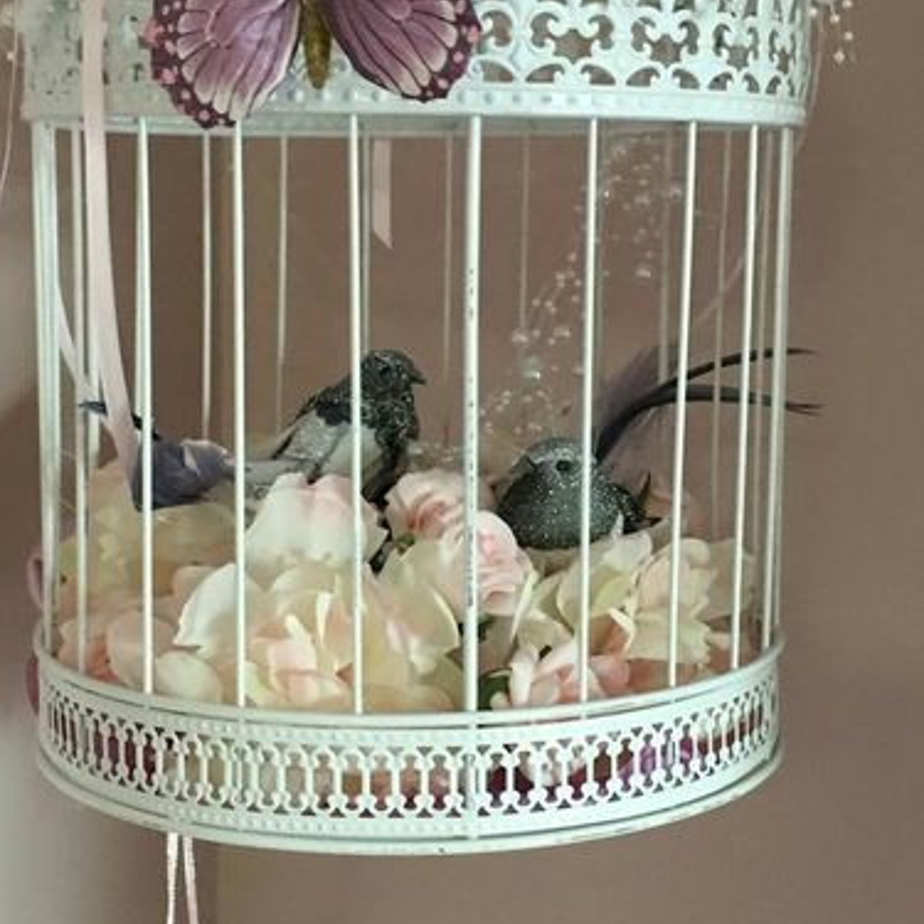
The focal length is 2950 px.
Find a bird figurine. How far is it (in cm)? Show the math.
Location: (587, 476)
Edge pixels: (511, 530), (797, 346)
Span in the image = sqrt((797 - 511)^2 + (530 - 346)^2) = 340 px
True span ≈ 9.2 cm
Depth = focal length * true span / span in the image = 2950 * 9.2 / 340 = 79.8 cm
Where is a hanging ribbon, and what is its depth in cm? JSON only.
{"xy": [102, 203], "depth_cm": 74.1}
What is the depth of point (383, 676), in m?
0.75
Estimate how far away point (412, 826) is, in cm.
74.4
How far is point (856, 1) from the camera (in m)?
0.95
